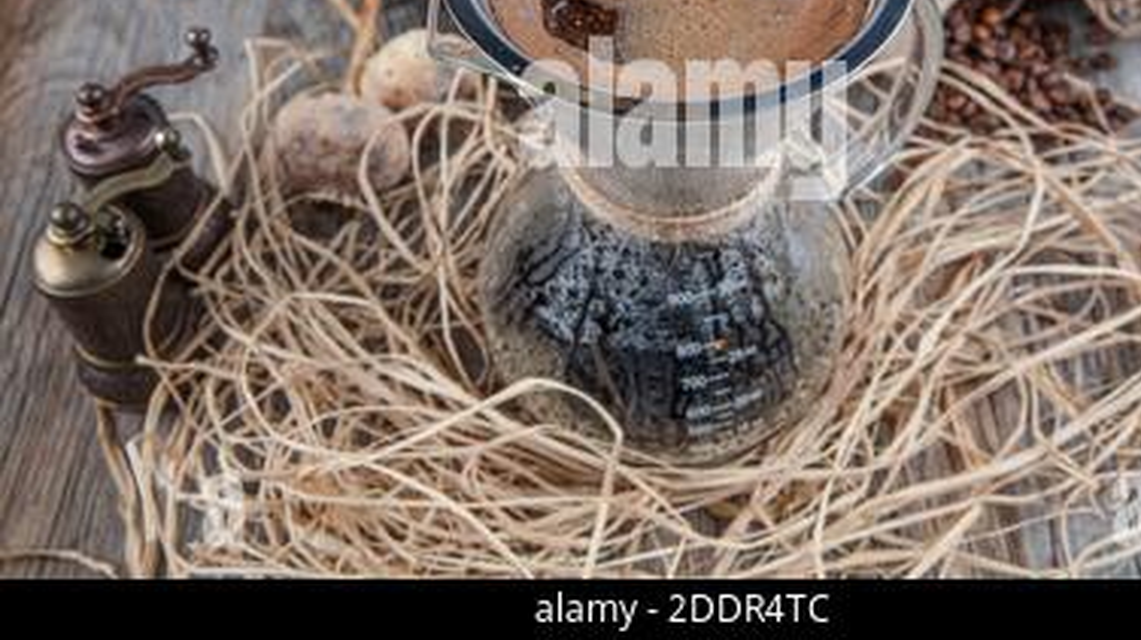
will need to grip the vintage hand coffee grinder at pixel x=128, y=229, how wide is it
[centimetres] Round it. 5 cm.
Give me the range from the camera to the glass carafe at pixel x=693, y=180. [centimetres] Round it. 65 cm.
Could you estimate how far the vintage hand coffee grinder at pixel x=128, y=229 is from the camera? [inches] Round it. 28 in.
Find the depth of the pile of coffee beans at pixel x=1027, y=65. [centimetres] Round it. 82 cm.
